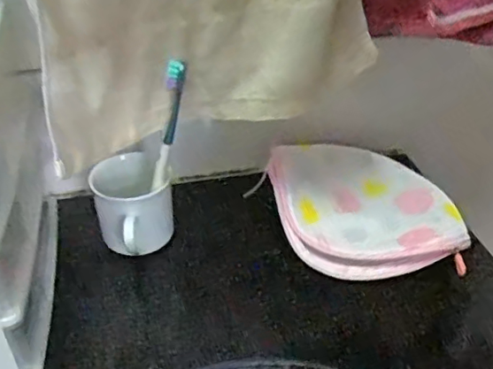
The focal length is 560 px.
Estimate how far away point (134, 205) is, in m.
0.526
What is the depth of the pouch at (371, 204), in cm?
57.1
